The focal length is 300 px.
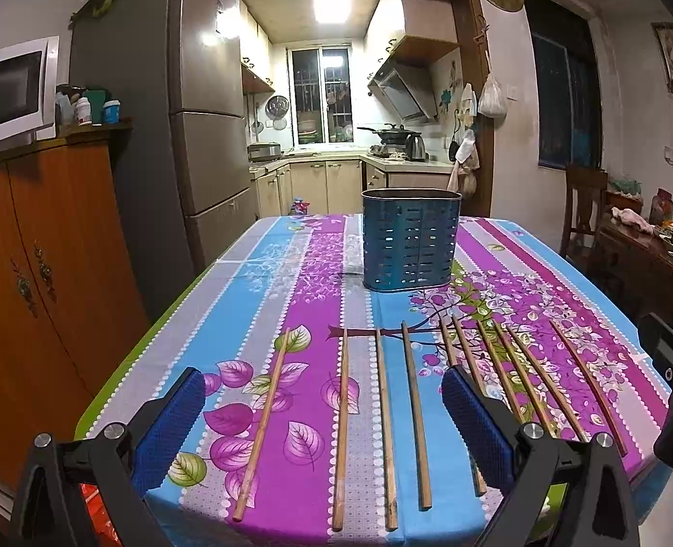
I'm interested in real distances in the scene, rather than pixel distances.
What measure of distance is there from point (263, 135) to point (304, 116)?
0.565m

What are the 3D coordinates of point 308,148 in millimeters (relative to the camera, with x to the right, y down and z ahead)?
(-331, -1546, 3415)

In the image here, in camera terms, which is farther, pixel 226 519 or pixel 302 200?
pixel 302 200

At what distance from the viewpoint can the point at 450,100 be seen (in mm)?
1761

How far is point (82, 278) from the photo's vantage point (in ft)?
1.950

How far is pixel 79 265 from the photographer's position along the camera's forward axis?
23.06 inches

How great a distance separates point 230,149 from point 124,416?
1114 mm

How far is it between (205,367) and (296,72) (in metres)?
3.785

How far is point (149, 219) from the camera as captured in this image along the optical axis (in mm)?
866

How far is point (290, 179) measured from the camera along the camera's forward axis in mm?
3070

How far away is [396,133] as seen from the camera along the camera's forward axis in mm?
2146

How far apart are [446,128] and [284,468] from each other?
2.313m

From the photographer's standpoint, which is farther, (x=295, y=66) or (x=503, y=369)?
(x=295, y=66)

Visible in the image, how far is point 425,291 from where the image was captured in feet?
1.434

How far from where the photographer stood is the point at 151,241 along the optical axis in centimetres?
89.6

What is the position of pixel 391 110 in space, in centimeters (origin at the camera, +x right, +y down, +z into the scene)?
(67.2, -193.6, 309.4)

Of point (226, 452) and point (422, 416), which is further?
point (422, 416)

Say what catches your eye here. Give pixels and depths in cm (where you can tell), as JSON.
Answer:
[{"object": "orange cabinet", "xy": [21, 263]}, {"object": "blue perforated utensil holder", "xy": [411, 247], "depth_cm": 41.3}, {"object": "striped floral cloth", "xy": [304, 292], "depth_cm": 45.0}, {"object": "grey fridge", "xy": [189, 123], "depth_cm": 76.7}]
